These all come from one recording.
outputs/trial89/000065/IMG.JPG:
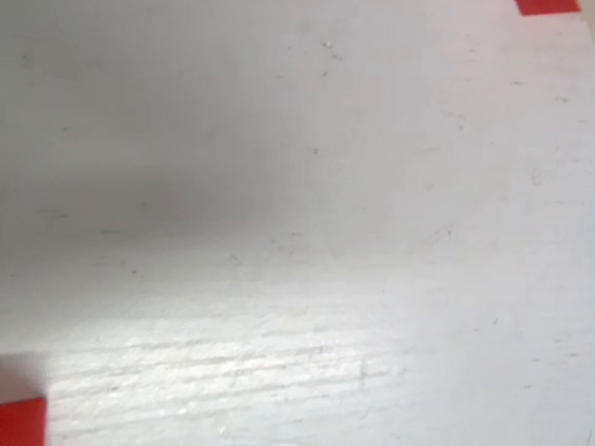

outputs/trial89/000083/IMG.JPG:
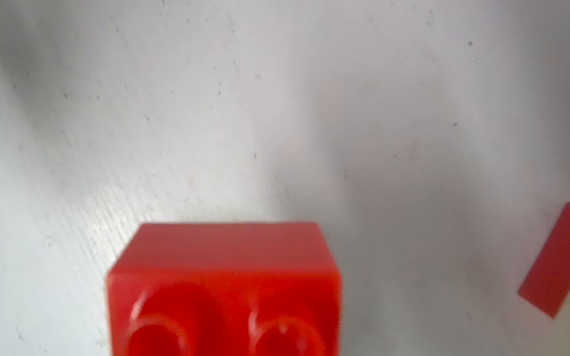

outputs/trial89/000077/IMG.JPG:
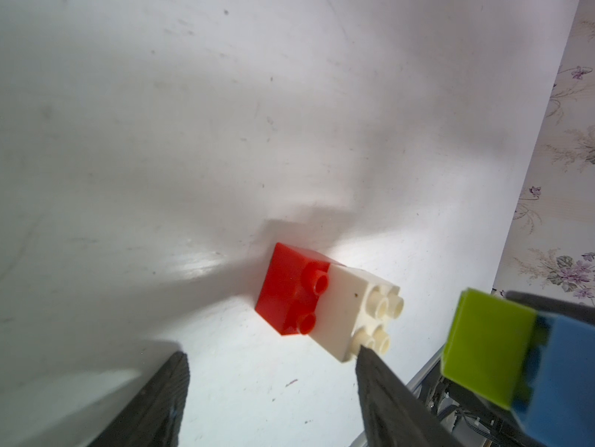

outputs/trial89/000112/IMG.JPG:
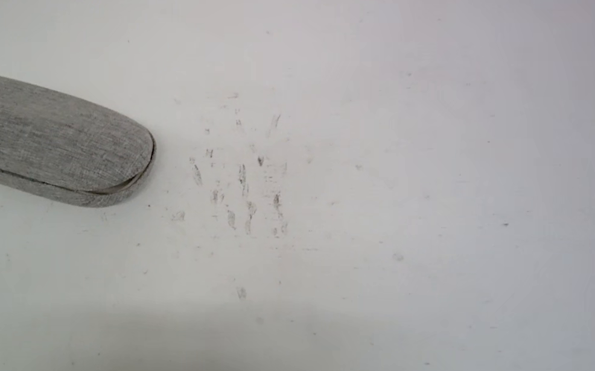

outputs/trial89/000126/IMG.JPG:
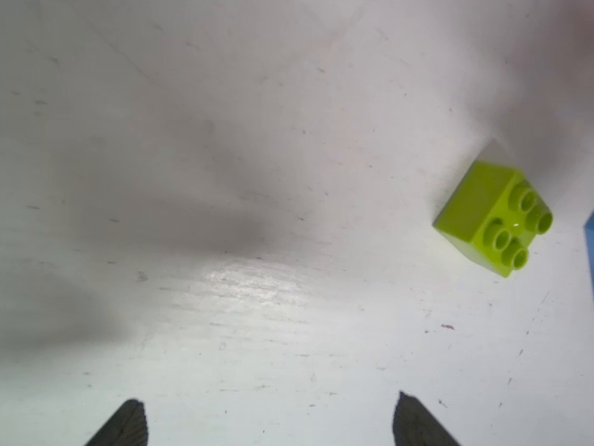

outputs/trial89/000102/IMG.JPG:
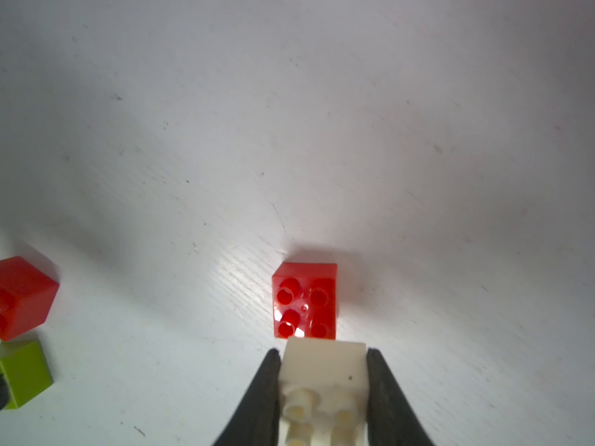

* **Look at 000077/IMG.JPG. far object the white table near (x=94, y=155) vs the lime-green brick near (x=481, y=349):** The lime-green brick.
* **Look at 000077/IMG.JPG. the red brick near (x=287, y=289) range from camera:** 0.102 m.
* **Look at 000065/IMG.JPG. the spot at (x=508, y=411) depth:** 0.183 m.
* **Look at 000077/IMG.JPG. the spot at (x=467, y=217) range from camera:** 0.291 m.
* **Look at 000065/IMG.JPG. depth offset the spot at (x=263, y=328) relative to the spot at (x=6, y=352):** 0.020 m.
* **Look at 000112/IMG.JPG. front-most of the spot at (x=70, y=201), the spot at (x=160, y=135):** The spot at (x=70, y=201).
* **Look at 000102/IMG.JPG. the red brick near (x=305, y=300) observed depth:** 0.121 m.
